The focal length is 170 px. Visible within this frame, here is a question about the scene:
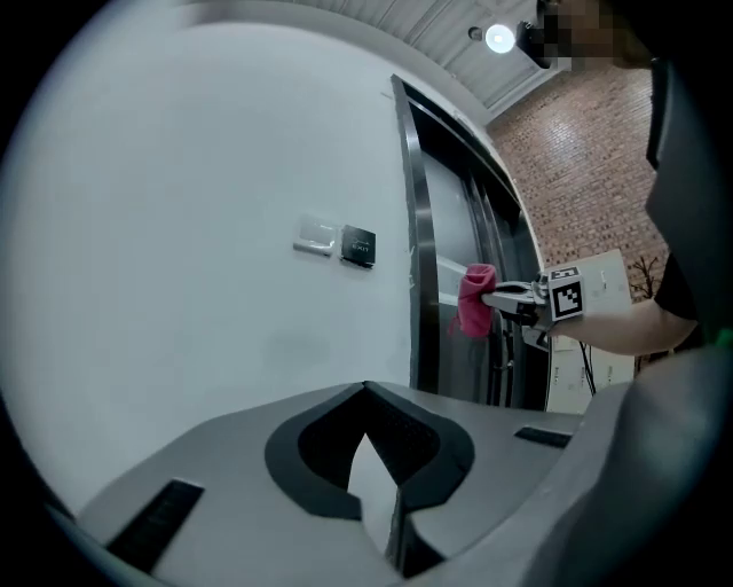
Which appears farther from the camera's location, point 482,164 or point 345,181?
point 482,164

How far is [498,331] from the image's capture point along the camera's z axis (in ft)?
2.95

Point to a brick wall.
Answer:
(584, 173)

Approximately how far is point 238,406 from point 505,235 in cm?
216.7

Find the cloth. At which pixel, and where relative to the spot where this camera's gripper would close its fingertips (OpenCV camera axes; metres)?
(475, 299), offset (0.210, -0.032, 0.197)

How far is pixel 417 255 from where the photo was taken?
436 millimetres

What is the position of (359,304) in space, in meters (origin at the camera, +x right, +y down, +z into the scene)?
(-0.013, 0.033, 0.369)

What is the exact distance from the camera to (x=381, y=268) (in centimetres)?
41.6

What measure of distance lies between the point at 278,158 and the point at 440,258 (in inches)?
30.33

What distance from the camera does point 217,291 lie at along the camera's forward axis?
24.3 centimetres

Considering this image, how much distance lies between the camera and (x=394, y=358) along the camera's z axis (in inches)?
14.93

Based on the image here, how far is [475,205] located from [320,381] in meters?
1.47

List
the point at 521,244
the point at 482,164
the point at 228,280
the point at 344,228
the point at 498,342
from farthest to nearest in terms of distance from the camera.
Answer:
the point at 521,244
the point at 482,164
the point at 498,342
the point at 344,228
the point at 228,280

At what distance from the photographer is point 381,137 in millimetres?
534

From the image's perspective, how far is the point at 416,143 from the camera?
1.860ft

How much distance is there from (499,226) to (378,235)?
1662 millimetres

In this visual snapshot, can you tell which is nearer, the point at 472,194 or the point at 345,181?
the point at 345,181

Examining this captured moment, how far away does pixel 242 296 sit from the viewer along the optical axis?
0.866 feet

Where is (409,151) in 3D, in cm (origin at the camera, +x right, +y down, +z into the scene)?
(16.5, -51.3, 53.5)
